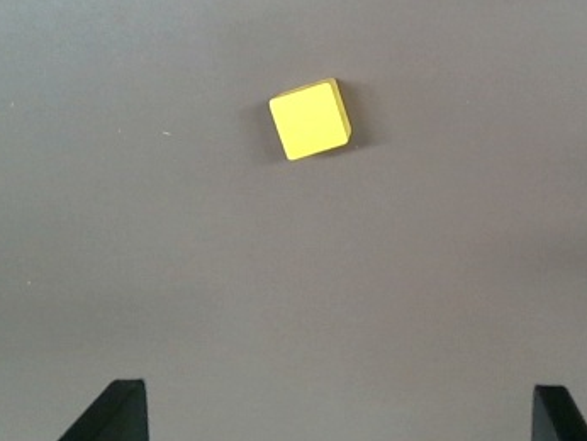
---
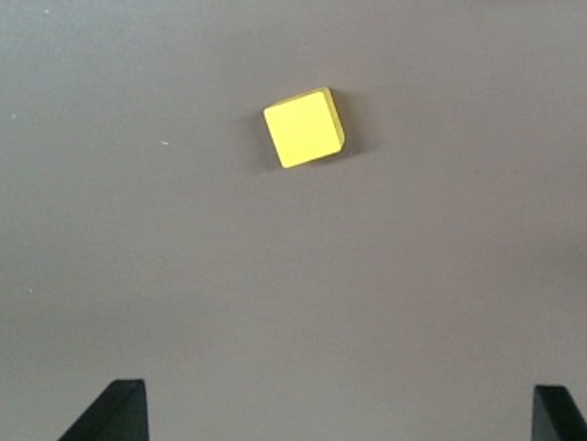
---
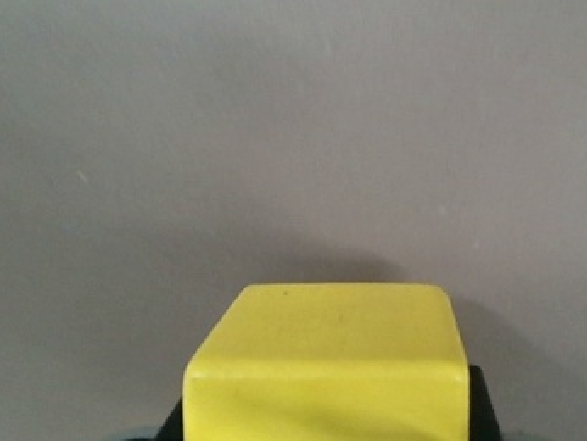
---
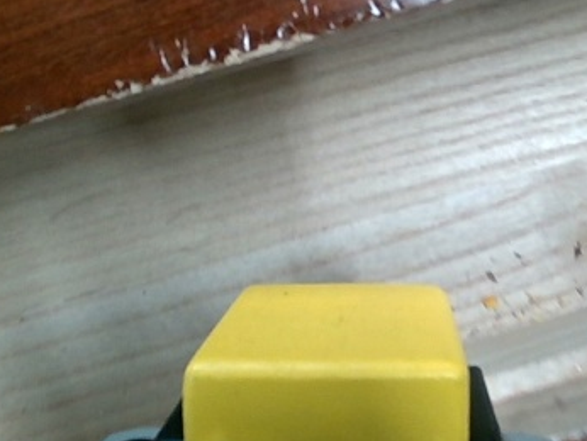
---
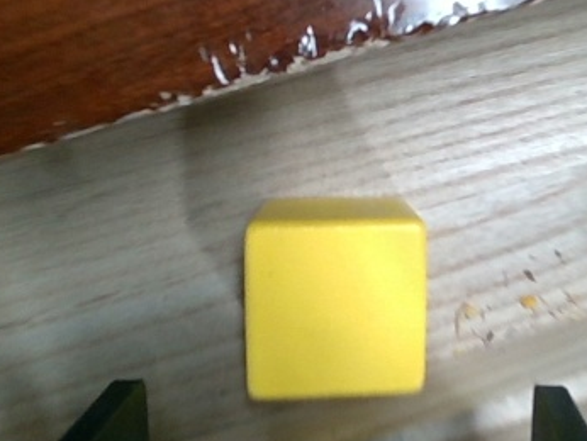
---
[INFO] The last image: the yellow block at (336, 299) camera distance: 18.4 centimeters
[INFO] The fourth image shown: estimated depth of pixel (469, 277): 24.1 centimeters
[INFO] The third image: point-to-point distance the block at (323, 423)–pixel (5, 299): 12.3 centimeters
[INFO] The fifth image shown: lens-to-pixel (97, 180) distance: 22.8 centimeters
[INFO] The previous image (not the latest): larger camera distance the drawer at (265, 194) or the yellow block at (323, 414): the drawer
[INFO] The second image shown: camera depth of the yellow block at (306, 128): 50.9 centimeters
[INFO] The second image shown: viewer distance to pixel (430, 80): 53.2 centimeters
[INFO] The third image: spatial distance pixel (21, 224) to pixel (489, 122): 13.4 centimeters
